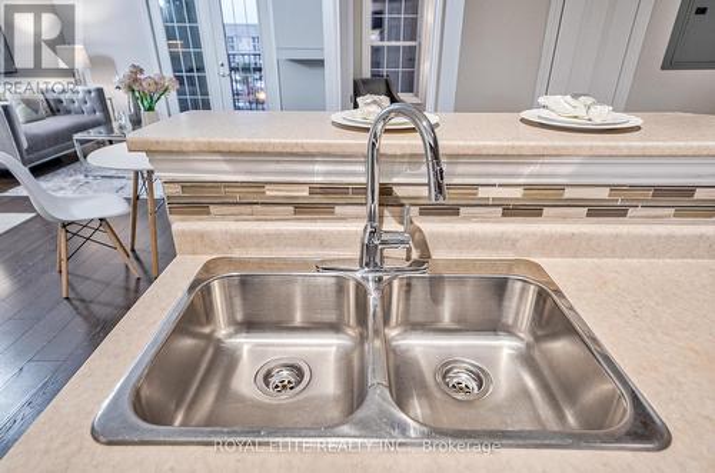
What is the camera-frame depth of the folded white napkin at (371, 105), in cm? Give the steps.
Opposite edges: (357, 104), (390, 104)
Physical span across the view ≈ 7.8 cm
Span in the image = 390 - 357 = 33 px
Focal length ≈ 390 px
Depth = focal length * physical span / span in the image = 390 * 7.8 / 33 = 92.2 cm
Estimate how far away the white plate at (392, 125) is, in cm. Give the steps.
Opposite edges: (330, 120), (439, 122)
Physical span across the view ≈ 24.0 cm
Span in the image = sqrt((439 - 330)^2 + (122 - 120)^2) = 109 px
Depth = focal length * physical span / span in the image = 390 * 24.0 / 109 = 85.9 cm
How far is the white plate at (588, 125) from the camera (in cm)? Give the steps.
Opposite edges: (519, 118), (642, 123)
Physical span across the view ≈ 26.7 cm
Span in the image = sqrt((642 - 519)^2 + (123 - 118)^2) = 123 px
Depth = focal length * physical span / span in the image = 390 * 26.7 / 123 = 84.7 cm
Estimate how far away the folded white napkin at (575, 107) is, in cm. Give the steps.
Opposite edges: (537, 100), (613, 112)
Physical span across the view ≈ 17.6 cm
Span in the image = sqrt((613 - 537)^2 + (112 - 100)^2) = 77 px
Depth = focal length * physical span / span in the image = 390 * 17.6 / 77 = 89.1 cm
